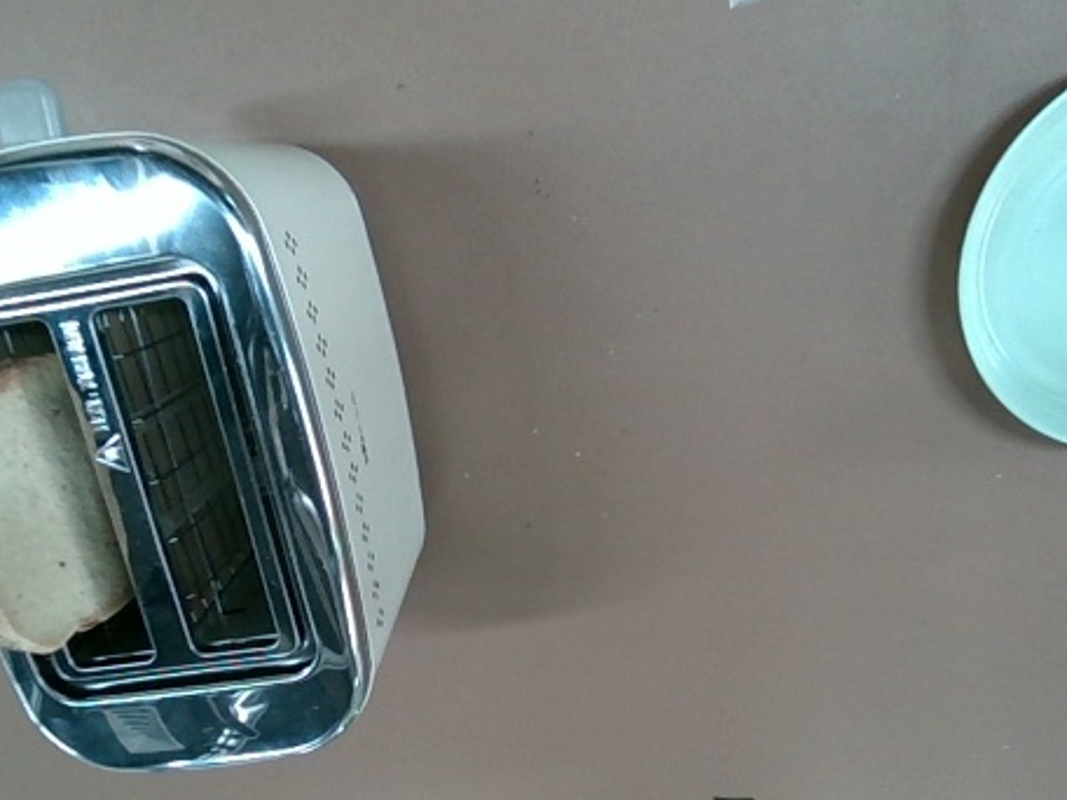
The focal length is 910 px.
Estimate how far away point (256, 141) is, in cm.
47.1
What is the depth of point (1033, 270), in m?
0.465
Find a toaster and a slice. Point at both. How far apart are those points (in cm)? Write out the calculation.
Toaster: pixel (200, 281), depth ≈ 31.0 cm
Slice: pixel (8, 511), depth ≈ 31.8 cm
Offset in the image plane ≈ 10.6 cm
Depth offset = 31.8 − 31.0 = 0.8 cm
Straight-line distance = √(offset in the image plane² + depth offset²) = √(10.6² + 0.8²) = 10.6 cm
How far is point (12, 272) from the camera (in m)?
0.312
